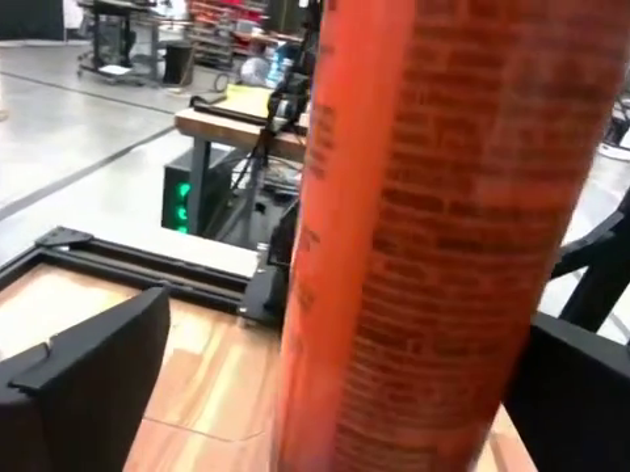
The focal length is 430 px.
How far from the camera would you say the spot at pixel (54, 37) is? Report lengths in meters. A rough figure will do. Just the number.
=> 5.5
Taking depth into account, what's the distance between the spot at pixel (57, 203) and the spot at pixel (441, 279)? Report lengths in meters. A rough figure will do. Just the number.
=> 2.9
For this image, determine the depth of the spot at pixel (16, 53). Report lengths in meters. A rough figure will do. Just the number.
=> 5.3
Can you see whether the orange tube @ (446, 223) or the spot at pixel (164, 325) is farther from the camera?
=> spot at pixel (164, 325)
